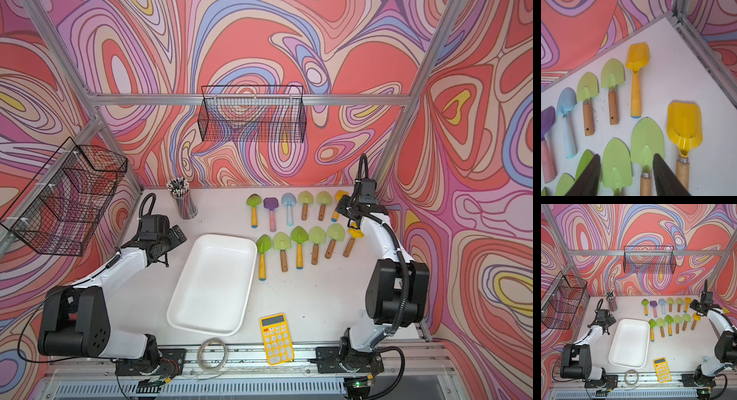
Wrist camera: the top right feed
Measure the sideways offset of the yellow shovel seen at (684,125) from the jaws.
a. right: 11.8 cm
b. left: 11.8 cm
a

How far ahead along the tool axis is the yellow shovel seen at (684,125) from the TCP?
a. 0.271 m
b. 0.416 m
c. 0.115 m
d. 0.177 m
c

